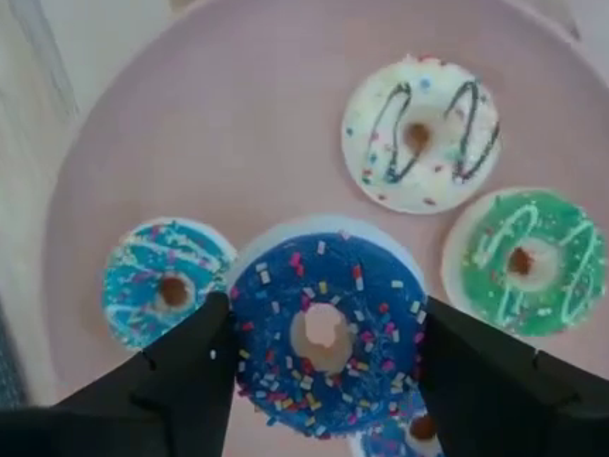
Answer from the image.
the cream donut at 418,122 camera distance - 14 centimetres
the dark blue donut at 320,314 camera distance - 9 centimetres
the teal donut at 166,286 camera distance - 14 centimetres
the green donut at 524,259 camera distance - 14 centimetres
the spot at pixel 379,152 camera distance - 14 centimetres
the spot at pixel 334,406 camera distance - 10 centimetres
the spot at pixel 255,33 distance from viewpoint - 15 centimetres
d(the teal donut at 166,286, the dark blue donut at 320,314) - 7 centimetres
